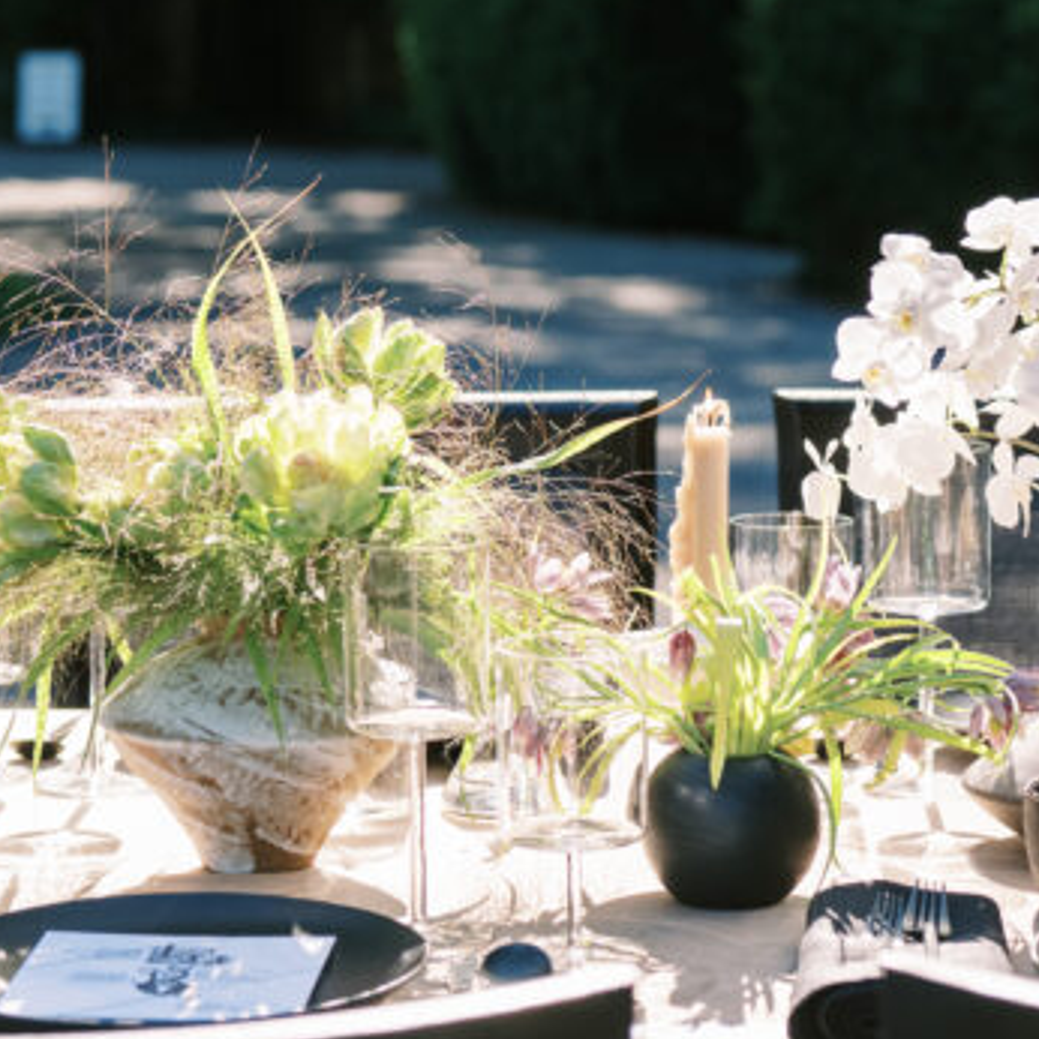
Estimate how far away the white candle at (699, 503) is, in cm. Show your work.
Edge pixels: (710, 393), (702, 577)
Physical span ≈ 15.6 cm
Apparent span = √((710 - 702)² + (577 - 393)²) = 184 px
Focal length ≈ 2910 px
Depth = focal length · physical span / apparent span = 2910 · 15.6 / 184 = 246.7 cm
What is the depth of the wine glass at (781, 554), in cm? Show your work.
Edge pixels: (729, 551), (845, 551)
Physical span ≈ 9.0 cm
Apparent span = 845 - 729 = 116 px
Depth = focal length · physical span / apparent span = 2910 · 9.0 / 116 = 225.8 cm
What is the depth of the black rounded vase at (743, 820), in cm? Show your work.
Edge pixels: (642, 825), (823, 825)
Physical span ≈ 13.1 cm
Apparent span = 823 - 642 = 181 px
Depth = focal length · physical span / apparent span = 2910 · 13.1 / 181 = 210.6 cm
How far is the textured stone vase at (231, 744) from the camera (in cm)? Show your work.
Edge pixels: (138, 672), (312, 866)
Physical span ≈ 19.5 cm
Apparent span = √((312 - 138)² + (866 - 672)²) = 261 px
Depth = focal length · physical span / apparent span = 2910 · 19.5 / 261 = 217.4 cm
